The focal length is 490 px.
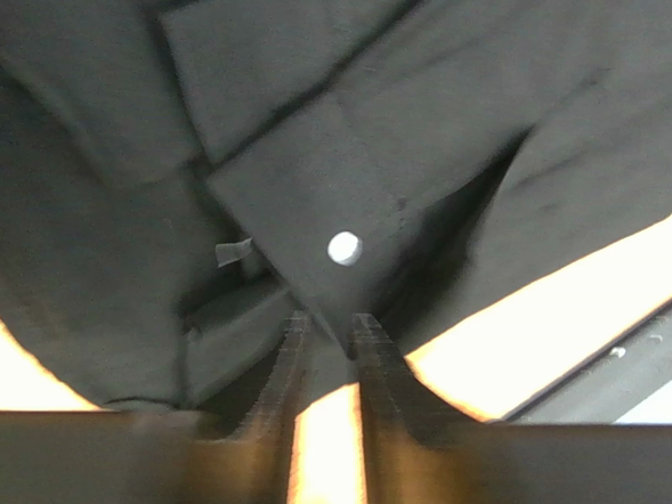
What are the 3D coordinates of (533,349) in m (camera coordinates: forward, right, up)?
(0.335, 0.135, -0.067)

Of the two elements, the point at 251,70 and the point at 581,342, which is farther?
the point at 581,342

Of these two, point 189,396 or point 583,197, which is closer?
point 189,396

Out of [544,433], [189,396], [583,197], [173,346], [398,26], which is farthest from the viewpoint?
[583,197]

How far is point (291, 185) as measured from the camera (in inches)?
7.03

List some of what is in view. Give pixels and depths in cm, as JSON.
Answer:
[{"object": "cuff", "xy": [307, 204], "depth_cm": 18.6}]

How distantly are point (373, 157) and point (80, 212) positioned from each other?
10.6 centimetres

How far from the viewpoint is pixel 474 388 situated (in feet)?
1.080

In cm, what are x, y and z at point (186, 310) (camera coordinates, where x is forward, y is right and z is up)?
(19.6, -6.0, -2.4)

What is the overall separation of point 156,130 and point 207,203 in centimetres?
3.1

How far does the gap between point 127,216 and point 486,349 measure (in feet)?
0.764

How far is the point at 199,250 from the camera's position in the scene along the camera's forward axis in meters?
0.183

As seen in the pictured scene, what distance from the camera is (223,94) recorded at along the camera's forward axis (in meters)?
0.157

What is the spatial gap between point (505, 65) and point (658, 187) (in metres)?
0.157

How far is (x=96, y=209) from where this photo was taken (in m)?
0.158

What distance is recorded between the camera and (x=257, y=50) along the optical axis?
0.514ft

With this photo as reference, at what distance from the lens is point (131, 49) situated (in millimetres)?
141

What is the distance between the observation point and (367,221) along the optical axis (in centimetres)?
20.5
